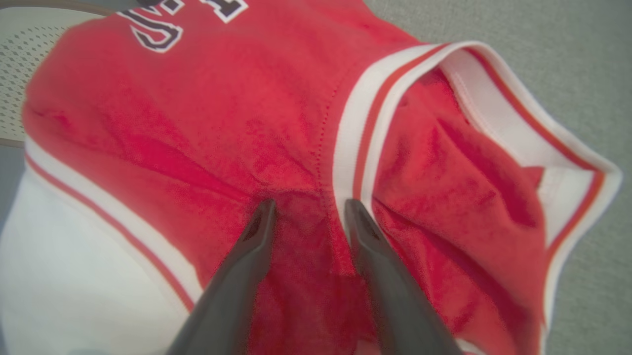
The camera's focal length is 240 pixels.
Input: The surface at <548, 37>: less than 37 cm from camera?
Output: yes
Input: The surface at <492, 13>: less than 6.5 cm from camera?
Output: no
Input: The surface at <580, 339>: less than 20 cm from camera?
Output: yes
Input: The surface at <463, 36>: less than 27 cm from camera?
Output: yes
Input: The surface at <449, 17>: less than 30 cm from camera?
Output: yes
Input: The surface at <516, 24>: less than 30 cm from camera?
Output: yes
